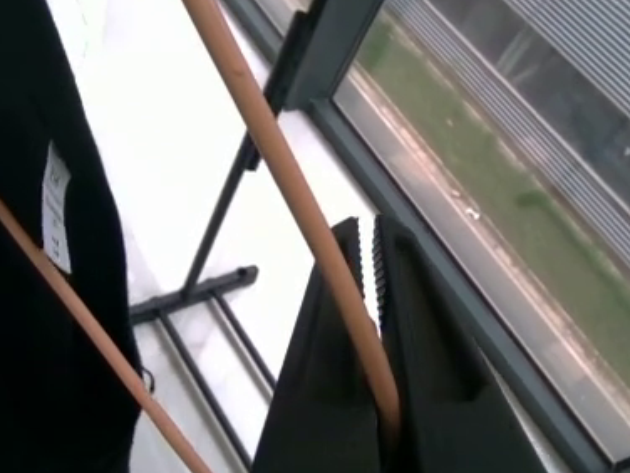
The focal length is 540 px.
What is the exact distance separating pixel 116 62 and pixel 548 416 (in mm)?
1669

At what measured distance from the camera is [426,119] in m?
1.645

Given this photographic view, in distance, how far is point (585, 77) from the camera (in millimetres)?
1285

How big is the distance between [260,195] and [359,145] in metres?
0.423

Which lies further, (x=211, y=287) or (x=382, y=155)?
(x=382, y=155)

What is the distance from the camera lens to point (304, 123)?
1894mm

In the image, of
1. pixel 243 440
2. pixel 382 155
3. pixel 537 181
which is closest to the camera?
pixel 243 440

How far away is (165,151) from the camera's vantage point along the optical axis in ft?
5.245

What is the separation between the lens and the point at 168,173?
5.077ft

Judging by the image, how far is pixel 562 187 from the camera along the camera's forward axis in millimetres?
1370

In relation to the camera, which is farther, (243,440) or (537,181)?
(537,181)

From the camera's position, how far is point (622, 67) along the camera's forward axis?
1219 millimetres

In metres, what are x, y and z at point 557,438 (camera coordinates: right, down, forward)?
(0.641, 0.533, 1.407)

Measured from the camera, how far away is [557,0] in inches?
51.32

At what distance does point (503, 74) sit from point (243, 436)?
1.114 meters

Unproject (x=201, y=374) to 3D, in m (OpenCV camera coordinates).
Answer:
(-0.250, 0.309, 1.208)

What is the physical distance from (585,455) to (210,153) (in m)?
1.340

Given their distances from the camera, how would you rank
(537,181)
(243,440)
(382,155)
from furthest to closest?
(382,155)
(537,181)
(243,440)

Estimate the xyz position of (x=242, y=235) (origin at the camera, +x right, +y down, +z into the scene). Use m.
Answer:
(-0.199, -0.001, 1.515)

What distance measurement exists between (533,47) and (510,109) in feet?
0.531

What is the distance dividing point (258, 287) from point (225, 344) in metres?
0.198

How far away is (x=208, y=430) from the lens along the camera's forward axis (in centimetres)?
113.7
